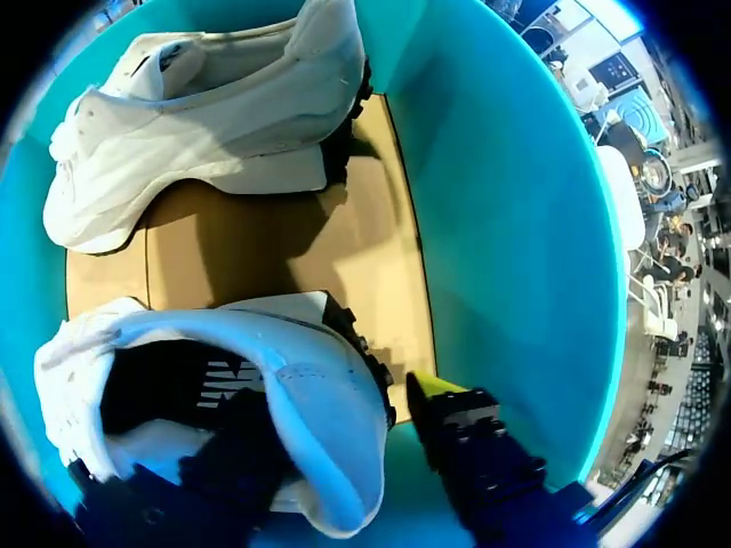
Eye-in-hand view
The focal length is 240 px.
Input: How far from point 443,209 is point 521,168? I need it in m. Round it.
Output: 0.06
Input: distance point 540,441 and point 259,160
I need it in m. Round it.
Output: 0.21
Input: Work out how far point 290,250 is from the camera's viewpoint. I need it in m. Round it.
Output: 0.15
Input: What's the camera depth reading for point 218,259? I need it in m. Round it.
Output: 0.14
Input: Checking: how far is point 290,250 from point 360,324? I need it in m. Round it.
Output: 0.07
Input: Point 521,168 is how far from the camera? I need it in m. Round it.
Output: 0.07
